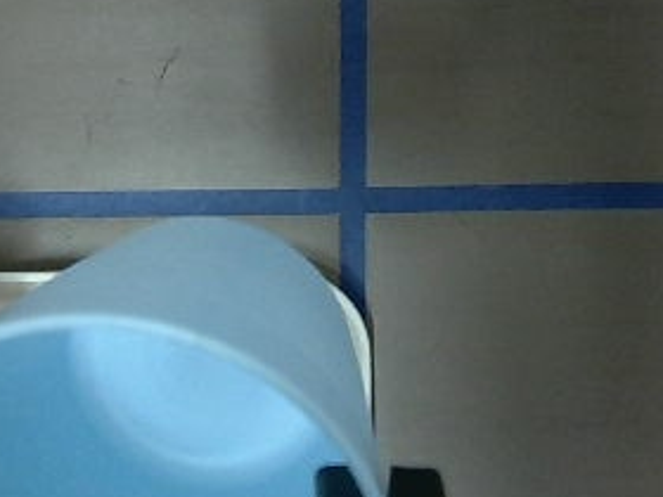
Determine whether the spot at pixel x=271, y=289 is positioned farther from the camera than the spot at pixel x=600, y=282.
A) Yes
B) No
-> B) No
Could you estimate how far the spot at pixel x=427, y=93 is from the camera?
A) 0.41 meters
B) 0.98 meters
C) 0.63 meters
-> A) 0.41 meters
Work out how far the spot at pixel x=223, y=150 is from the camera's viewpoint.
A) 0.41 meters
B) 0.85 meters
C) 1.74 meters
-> A) 0.41 meters
